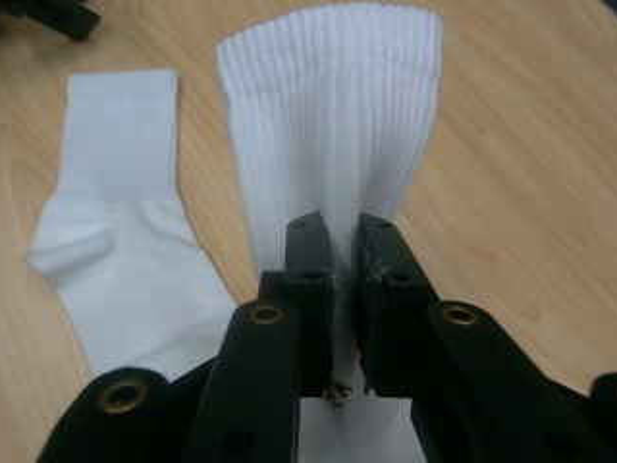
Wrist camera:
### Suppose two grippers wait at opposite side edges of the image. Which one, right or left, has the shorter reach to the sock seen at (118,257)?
left

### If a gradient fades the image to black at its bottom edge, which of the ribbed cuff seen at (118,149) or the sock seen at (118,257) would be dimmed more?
the sock

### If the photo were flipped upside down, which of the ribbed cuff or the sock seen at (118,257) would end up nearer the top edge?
the sock

